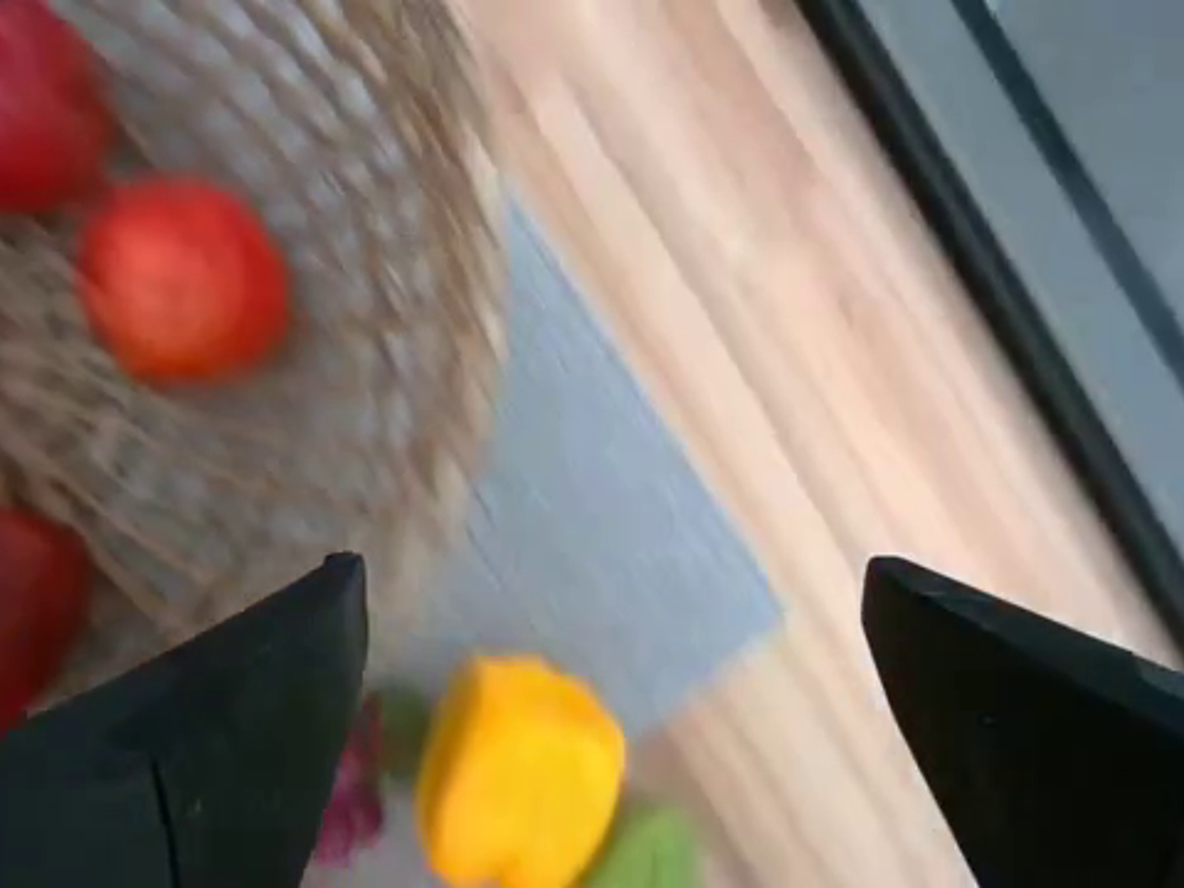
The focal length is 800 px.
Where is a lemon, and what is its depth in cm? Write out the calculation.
Pixel: (519, 765)
Edges: (420, 772), (625, 772)
Apparent size = 625 - 420 = 205 px
Physical size ~ 7.7 cm
Depth = focal length * physical size / apparent size = 800 * 7.7 / 205 = 30.0 cm
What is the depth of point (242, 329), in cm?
28.9
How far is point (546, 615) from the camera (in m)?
0.351
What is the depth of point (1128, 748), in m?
0.065
